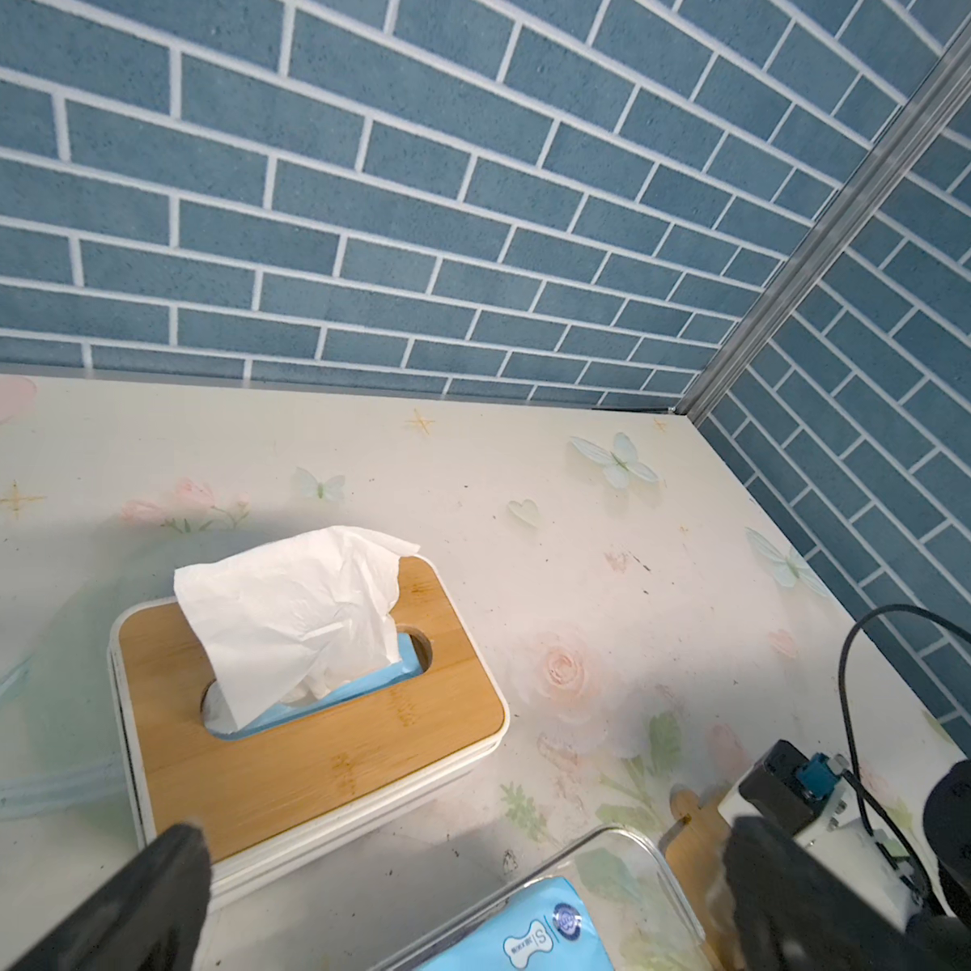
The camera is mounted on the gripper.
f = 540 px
* **fingers to the blue pack at (535, 936) forward along the approach axis:** 7 cm
* **gripper tip distance to the bamboo lid at (313, 756):** 17 cm
* **left or right from the jaws to the blue pack at (535, 936):** right
